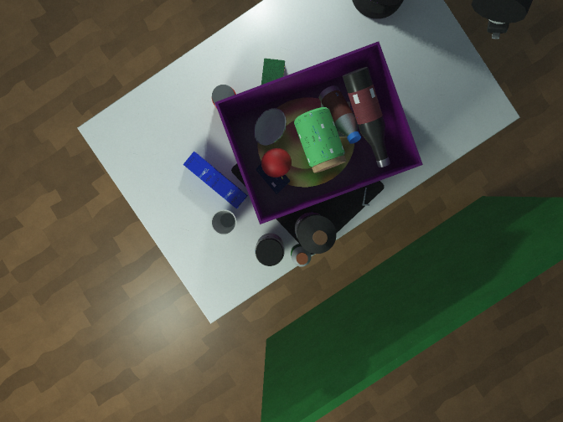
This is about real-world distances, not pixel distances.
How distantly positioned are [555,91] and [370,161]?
1102 mm

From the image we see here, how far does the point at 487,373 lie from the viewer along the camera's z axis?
2004 mm

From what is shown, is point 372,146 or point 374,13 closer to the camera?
point 372,146

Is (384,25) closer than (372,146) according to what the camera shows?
No

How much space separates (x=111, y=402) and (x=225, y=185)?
4.019ft

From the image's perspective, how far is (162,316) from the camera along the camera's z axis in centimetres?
198.0

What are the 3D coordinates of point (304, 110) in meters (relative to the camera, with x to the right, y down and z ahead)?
(0.061, -0.263, 1.284)

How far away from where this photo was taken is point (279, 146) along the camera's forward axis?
1.270 metres

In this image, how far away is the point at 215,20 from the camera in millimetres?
1938

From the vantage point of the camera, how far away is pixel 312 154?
112.8 centimetres

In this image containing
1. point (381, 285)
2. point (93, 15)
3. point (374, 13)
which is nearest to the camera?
point (374, 13)

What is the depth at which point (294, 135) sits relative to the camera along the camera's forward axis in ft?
4.180

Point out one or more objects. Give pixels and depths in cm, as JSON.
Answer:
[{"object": "cup", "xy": [224, 222], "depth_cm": 134.5}, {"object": "bottle", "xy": [300, 255], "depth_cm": 123.3}, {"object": "jar", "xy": [320, 139], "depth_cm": 111.6}]

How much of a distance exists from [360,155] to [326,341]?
596mm

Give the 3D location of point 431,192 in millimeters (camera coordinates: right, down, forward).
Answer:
(601, -73, 1973)

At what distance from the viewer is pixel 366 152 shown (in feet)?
4.408

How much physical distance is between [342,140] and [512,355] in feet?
4.369

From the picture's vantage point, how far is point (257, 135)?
50.00 inches
